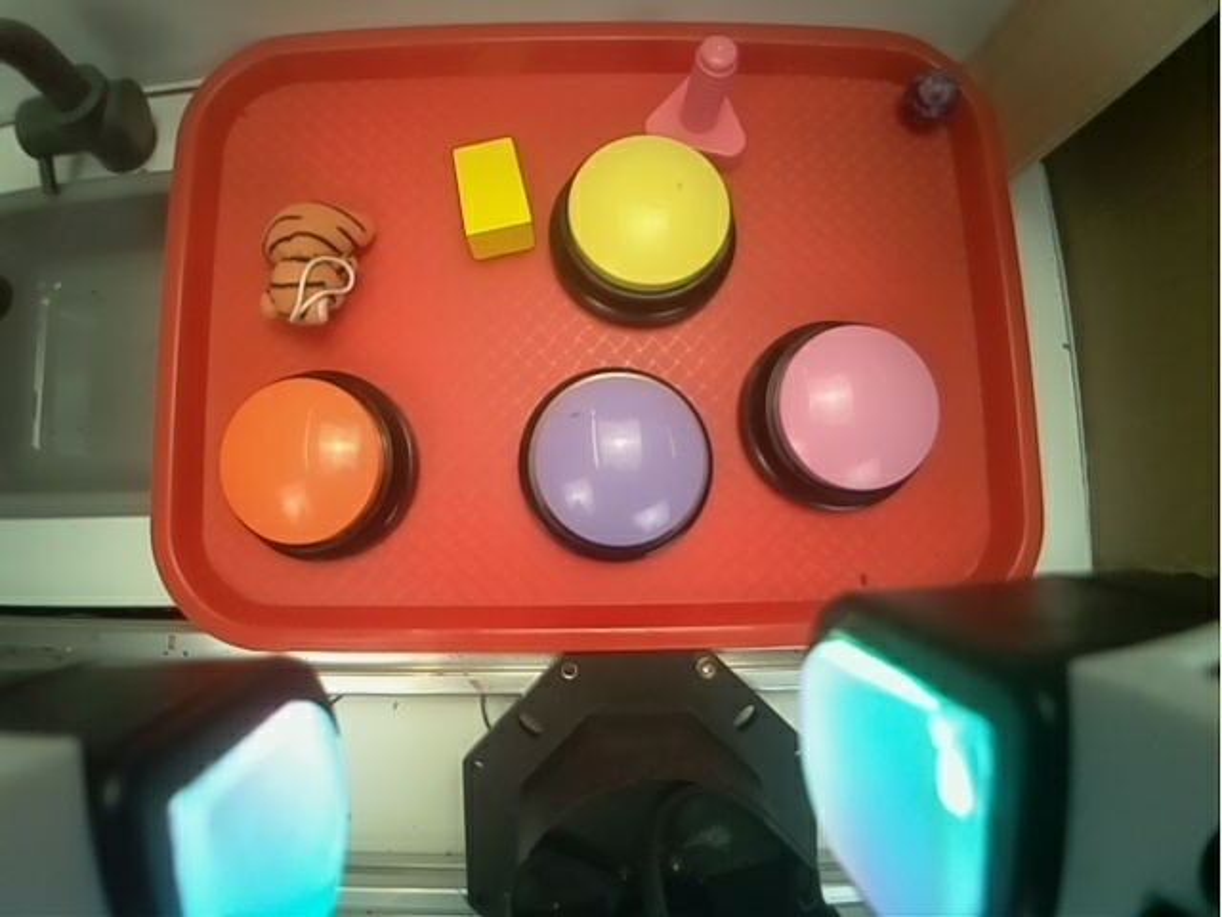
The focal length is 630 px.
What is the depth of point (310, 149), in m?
0.309
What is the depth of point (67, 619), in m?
0.289
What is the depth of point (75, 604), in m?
0.291
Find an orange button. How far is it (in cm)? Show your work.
Pixel: (302, 447)
Edge pixels: (264, 537), (339, 387)
Size in pixels = √((339 − 264)² + (537 − 387)²) = 168 px
True size ≈ 6.9 cm
Depth = focal length × true size ÷ size in pixels = 630 × 6.9 ÷ 168 = 25.9 cm
